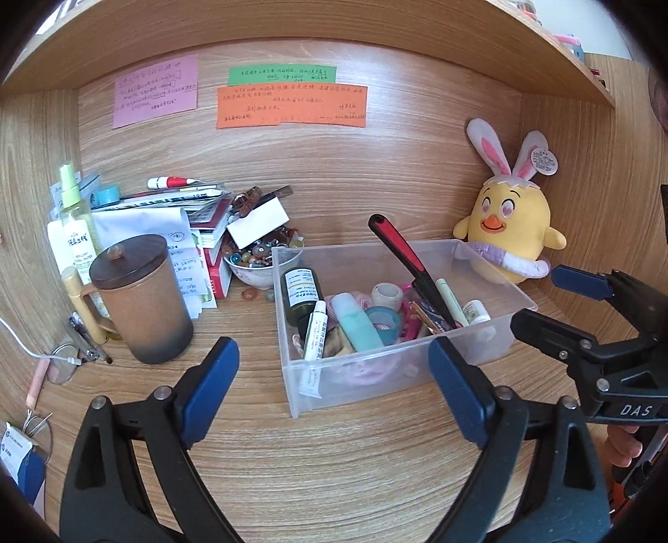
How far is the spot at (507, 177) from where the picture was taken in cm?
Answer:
32.5 centimeters
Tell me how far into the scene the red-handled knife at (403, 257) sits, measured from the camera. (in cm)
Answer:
28.7 centimeters
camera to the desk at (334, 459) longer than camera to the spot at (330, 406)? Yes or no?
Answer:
No
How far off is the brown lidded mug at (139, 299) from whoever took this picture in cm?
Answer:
17.4 centimeters
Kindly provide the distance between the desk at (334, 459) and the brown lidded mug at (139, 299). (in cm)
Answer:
20.8 centimeters
